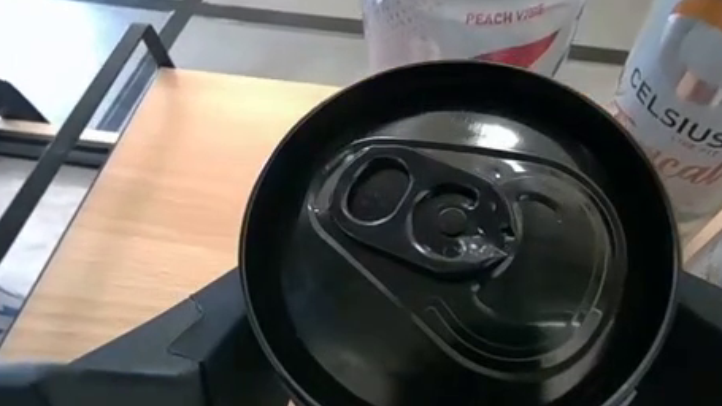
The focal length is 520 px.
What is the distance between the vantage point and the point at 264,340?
6.9cm

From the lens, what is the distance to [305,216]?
0.262ft

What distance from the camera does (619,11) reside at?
1710 millimetres

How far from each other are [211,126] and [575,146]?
0.256 meters

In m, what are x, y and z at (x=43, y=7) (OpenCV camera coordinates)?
(-1.106, -0.688, 1.871)

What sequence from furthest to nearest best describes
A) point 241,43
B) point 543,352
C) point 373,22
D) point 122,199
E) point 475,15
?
point 241,43 → point 122,199 → point 373,22 → point 475,15 → point 543,352

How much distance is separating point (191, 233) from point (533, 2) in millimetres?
215

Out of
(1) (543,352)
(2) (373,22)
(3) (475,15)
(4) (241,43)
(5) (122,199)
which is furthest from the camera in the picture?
(4) (241,43)

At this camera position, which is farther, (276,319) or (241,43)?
(241,43)

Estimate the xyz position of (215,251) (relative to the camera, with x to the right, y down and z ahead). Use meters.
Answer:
(-0.071, 0.023, 0.265)

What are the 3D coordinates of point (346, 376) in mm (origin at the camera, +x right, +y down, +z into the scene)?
(-2, 23, 70)

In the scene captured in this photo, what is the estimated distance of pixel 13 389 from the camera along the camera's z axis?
0.039 meters

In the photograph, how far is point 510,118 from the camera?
0.078 m

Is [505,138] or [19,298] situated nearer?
[505,138]

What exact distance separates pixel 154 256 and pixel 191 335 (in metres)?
0.214

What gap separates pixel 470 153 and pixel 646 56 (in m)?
0.107

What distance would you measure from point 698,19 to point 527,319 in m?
0.105

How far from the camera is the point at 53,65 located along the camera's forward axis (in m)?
1.714

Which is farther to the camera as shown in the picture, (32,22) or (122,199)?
(32,22)

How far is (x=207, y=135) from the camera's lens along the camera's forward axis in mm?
297

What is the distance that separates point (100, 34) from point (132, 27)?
5.641ft

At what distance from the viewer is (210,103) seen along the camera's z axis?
0.307 metres

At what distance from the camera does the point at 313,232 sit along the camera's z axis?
3.06 inches
